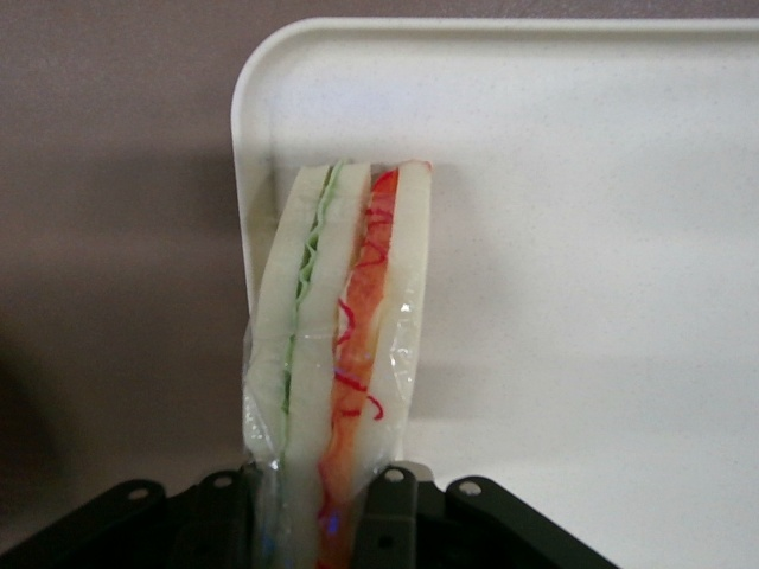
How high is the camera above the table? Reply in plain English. It's 18.1 centimetres up.
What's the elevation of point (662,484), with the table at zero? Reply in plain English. It's 0.0 centimetres up.
